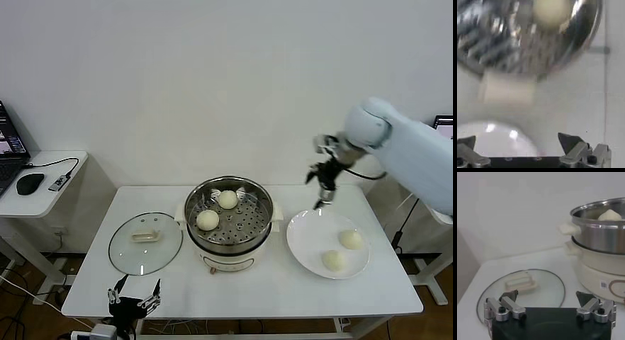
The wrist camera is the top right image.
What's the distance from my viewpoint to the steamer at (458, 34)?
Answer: 34.4 cm
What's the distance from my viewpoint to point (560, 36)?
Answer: 41.0 cm
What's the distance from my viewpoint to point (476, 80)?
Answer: 48.7 cm
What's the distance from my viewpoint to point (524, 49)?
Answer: 38.4 cm
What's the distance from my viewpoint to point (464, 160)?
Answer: 14.5 cm
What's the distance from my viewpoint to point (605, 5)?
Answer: 64.4 cm
